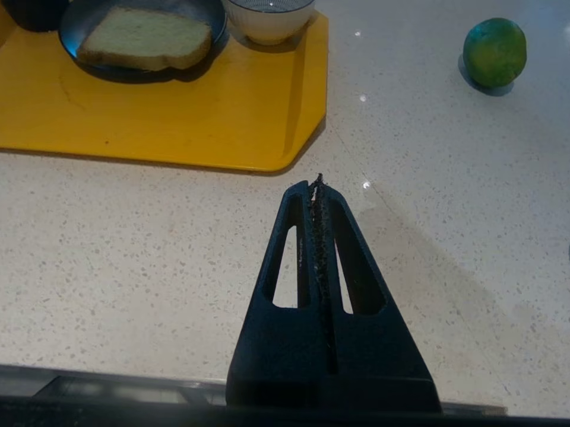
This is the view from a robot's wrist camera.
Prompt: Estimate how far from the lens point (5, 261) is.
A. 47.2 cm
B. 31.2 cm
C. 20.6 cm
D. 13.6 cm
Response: B

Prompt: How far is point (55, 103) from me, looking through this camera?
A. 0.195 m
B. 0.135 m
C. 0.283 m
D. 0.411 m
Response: D

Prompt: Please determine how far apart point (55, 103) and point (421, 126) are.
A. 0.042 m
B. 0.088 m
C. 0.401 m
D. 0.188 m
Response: C

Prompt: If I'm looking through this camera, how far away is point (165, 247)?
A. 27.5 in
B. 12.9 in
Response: B

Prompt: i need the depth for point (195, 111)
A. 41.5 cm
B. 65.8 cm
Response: A

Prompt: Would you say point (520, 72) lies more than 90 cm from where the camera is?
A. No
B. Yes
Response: A

